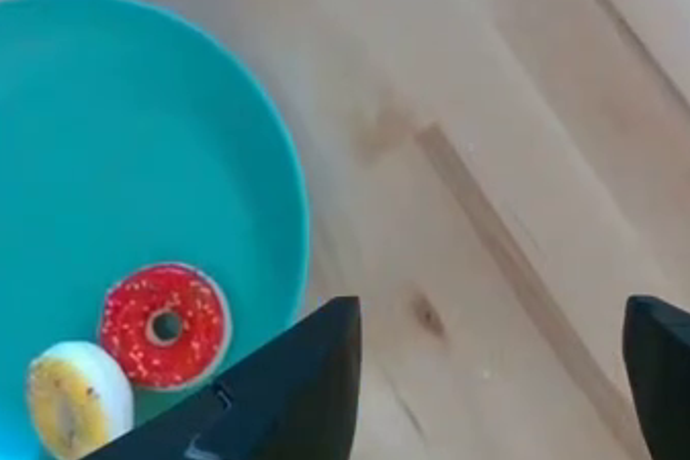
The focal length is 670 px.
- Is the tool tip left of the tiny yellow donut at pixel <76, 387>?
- No.
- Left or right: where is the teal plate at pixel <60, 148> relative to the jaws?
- Left.
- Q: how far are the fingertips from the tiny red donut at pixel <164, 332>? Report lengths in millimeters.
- 193 millimeters.
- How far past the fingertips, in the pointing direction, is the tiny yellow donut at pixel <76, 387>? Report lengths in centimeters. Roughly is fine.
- 11 centimeters.
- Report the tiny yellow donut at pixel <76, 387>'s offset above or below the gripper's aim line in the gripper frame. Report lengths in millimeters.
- 85 millimeters down.
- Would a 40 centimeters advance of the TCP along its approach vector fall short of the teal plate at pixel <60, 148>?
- No.
